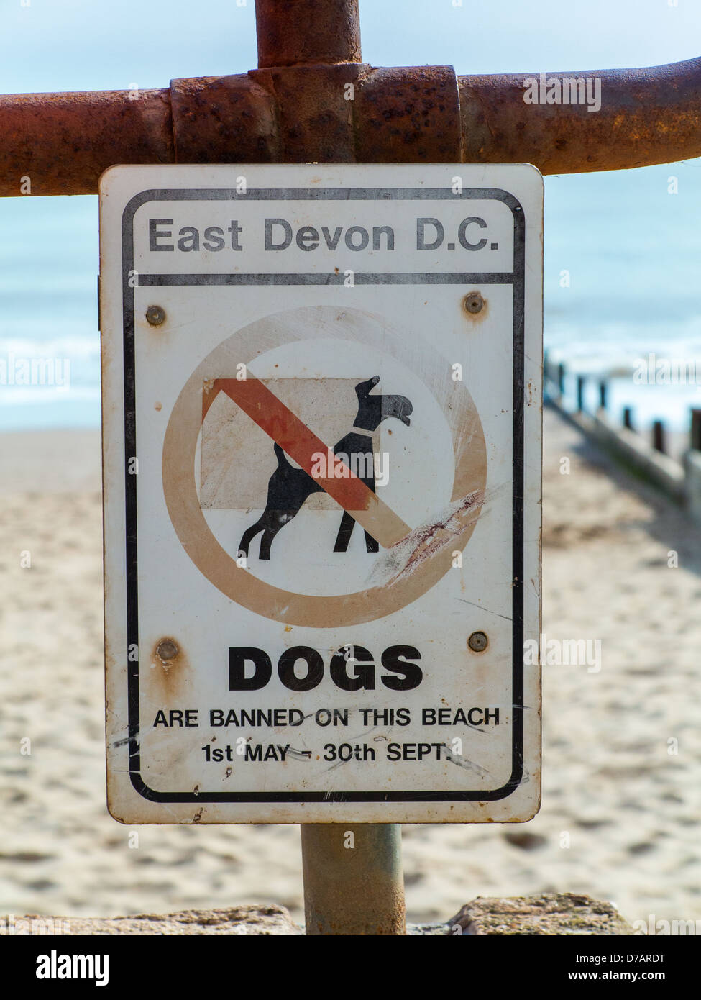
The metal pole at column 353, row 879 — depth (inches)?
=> approx. 25.3 inches
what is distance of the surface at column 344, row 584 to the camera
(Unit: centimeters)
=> approx. 61.6 centimeters
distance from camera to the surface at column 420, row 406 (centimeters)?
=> approx. 61.5 centimeters
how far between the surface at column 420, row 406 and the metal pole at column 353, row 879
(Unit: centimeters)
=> approx. 22.7 centimeters
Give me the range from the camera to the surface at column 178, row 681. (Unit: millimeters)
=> approx. 618 millimeters
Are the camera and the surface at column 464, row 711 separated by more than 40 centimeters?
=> yep
